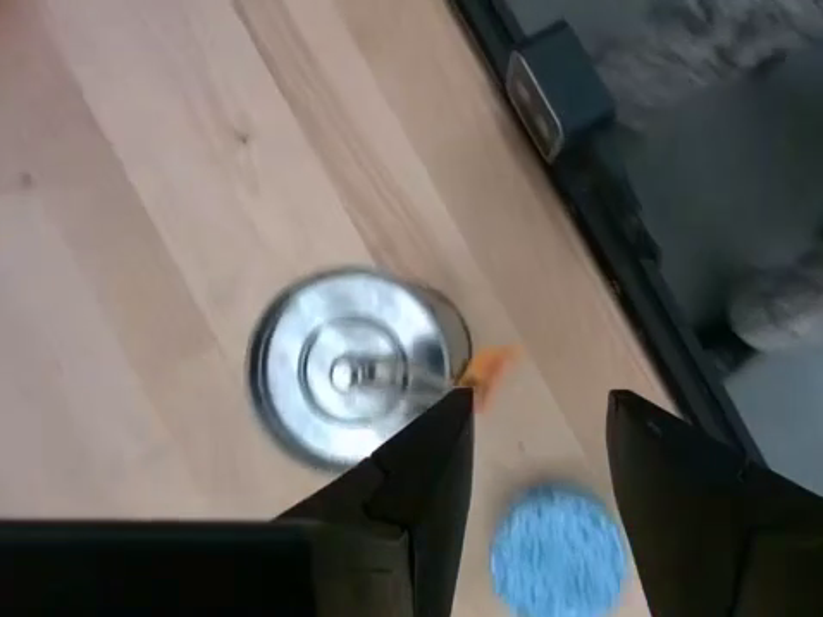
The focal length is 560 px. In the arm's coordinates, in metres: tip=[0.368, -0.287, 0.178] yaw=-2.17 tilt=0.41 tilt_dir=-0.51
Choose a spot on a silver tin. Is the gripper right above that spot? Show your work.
Silver tin: pixel (350, 366)
Where the gripper would land: (522, 374)
Offset right in the picture ≈ -0.065 m
Offset up in the picture ≈ 0.008 m
Picture right, in the arm's axes = (cos(yaw), sin(yaw)) = (cos(-2.17), sin(-2.17)) = (-0.564, -0.826)
Picture up, in the arm's axes = (-sin(yaw), cos(yaw)) = (0.826, -0.564)
Move = offset right × picture right + offset up × picture up = -0.065 × (-0.564, -0.826) + 0.008 × (0.826, -0.564) = (0.043, 0.049) m
Target = tip + move = (0.368, -0.287) + (0.043, 0.049) = (0.411, -0.238) m
Length of the move = √(0.043² + 0.049²) = 0.065 m
Lined up (within 0.02 m)? 0.065 ≥ 0.02, so no
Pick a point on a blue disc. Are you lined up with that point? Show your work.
Blue disc: pixel (558, 543)
Where the gripper would land: (522, 374)
Offset right in the picture ≈ 0.015 m
Offset up in the picture ≈ -0.073 m
Picture right, in the arm's axes = (cos(yaw), sin(yaw)) = (cos(-2.17), sin(-2.17)) = (-0.564, -0.826)
Picture up, in the arm's axes = (-sin(yaw), cos(yaw)) = (0.826, -0.564)
Move = offset right × picture right + offset up × picture up = 0.015 × (-0.564, -0.826) + (-0.073) × (0.826, -0.564) = (-0.069, 0.029) m
Target = tip + move = (0.368, -0.287) + (-0.069, 0.029) = (0.299, -0.258) m
Length of the move = √((-0.069)² + 0.029²) = 0.075 m
Lined up (within 0.02 m)? 0.075 ≥ 0.02, so no
